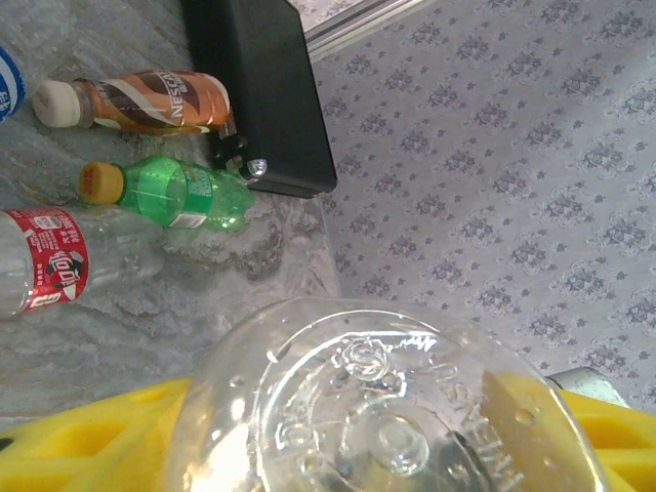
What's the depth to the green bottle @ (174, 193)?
32.4 cm

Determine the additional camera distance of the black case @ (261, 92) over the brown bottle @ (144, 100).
13.3 cm

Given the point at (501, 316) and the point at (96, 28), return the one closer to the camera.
the point at (96, 28)

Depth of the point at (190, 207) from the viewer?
33.8 cm

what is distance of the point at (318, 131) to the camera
57.9 cm

